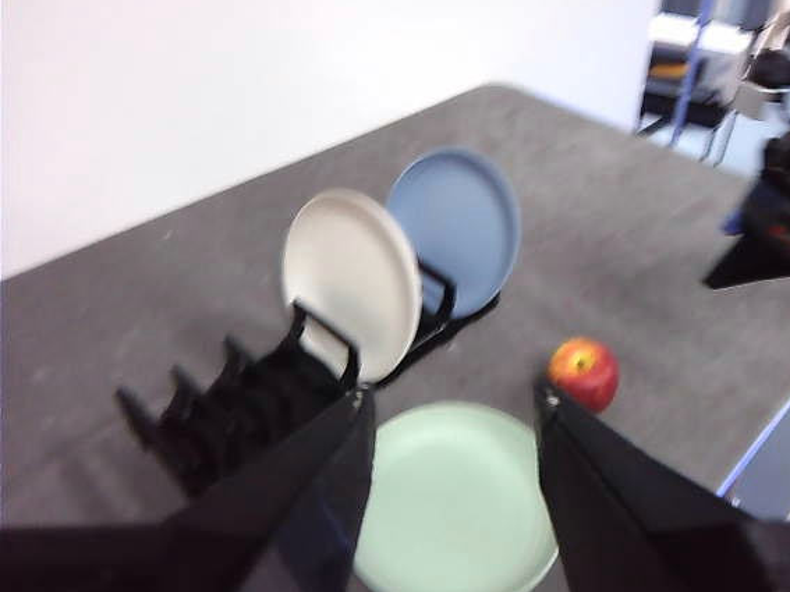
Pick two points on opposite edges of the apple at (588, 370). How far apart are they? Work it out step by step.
Real size ≈ 7.0 cm
Edge pixels: (557, 349), (615, 390)
Size in the image = sqrt((615 - 557)^2 + (390 - 349)^2) = 71 px
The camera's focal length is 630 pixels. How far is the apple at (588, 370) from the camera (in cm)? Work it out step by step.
Depth = focal length * real size / size in the image = 630 * 7.0 / 71 = 62.1 cm
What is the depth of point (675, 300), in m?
0.79
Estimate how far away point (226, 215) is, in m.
0.92
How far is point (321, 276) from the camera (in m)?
0.69
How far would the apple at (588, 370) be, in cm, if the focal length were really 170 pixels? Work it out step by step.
Depth = focal length * real size / size in the image = 170 * 7.0 / 71 = 16.8 cm
